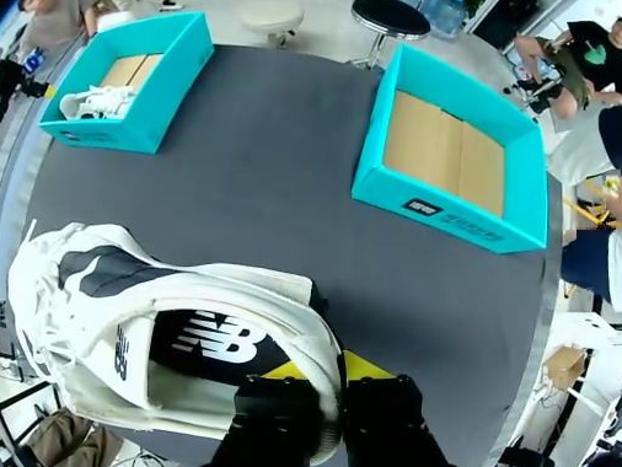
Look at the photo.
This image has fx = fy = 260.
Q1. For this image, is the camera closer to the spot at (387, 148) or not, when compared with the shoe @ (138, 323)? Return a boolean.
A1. False

